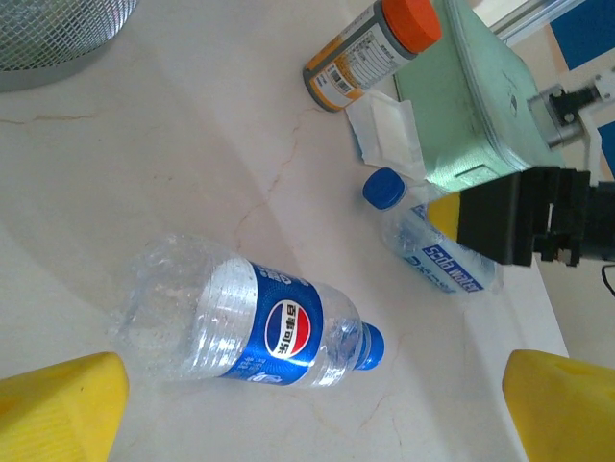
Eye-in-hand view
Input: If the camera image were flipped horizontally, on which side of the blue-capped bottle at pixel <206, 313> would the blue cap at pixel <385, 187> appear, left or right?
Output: left
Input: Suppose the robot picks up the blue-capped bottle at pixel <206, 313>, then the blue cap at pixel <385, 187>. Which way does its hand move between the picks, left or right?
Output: right
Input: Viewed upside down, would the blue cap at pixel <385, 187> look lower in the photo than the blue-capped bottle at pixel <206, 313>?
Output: yes
